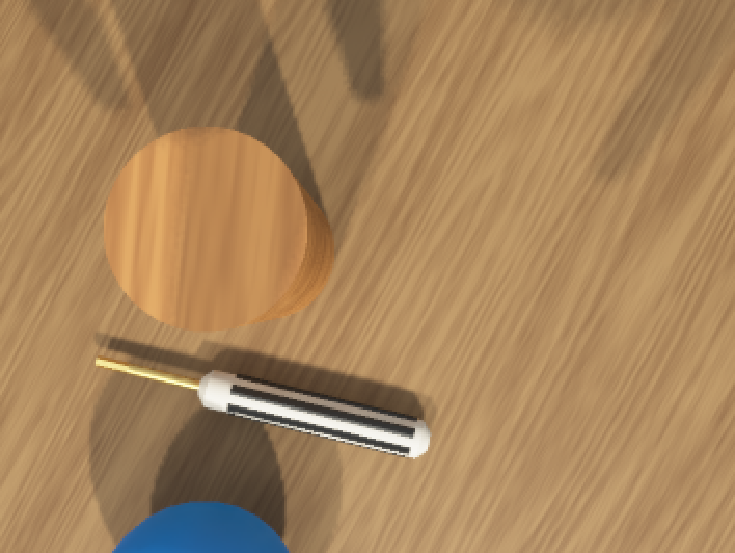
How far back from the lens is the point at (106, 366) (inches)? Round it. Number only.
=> 10
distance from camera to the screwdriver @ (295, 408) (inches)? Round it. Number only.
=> 10
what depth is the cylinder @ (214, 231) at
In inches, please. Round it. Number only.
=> 7
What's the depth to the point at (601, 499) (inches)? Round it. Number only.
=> 10
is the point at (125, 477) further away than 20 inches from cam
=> no
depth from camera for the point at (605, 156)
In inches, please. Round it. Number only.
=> 10
